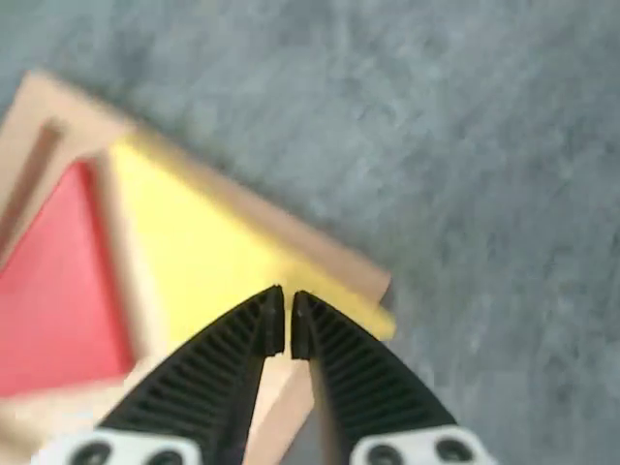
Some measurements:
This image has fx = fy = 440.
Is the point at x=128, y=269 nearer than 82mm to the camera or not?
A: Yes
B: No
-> B
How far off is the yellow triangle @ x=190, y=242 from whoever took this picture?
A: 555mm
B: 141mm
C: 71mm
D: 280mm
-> B
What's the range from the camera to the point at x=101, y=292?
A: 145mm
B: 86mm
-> A
